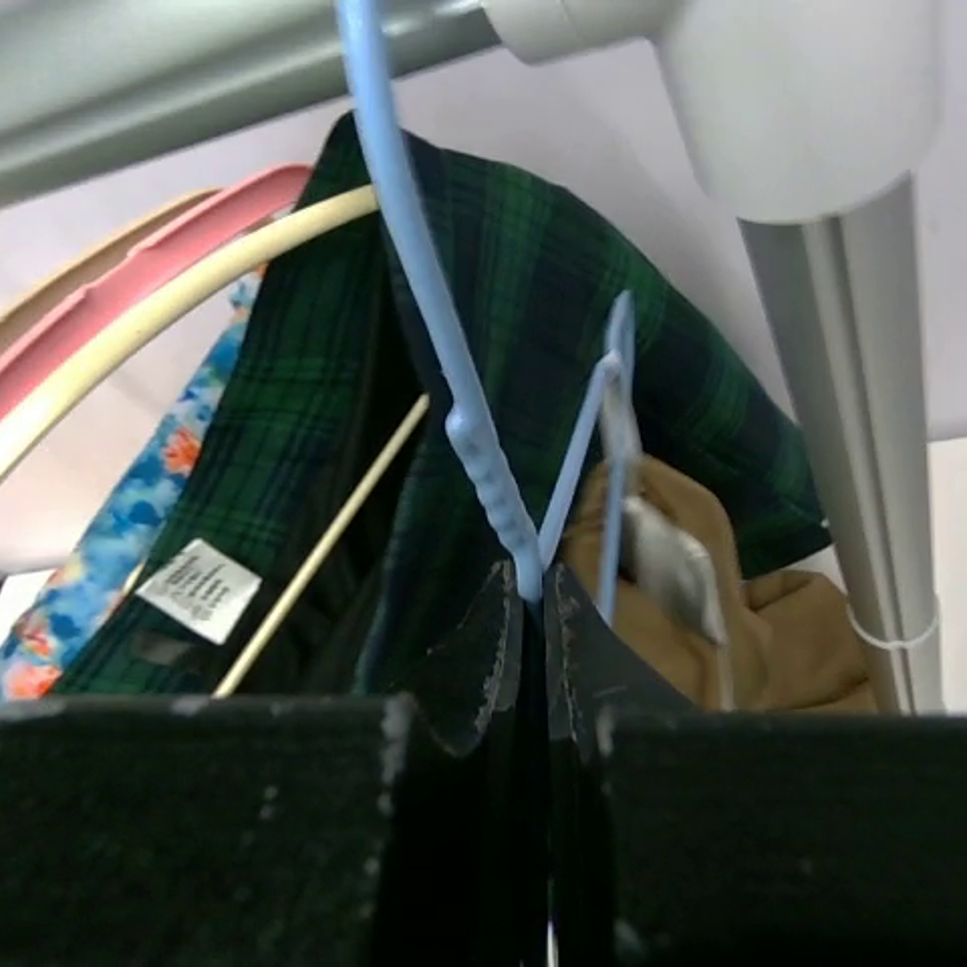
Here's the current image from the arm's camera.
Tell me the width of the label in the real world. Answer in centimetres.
about 3.2 cm
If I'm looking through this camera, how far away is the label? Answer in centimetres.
about 28.9 cm
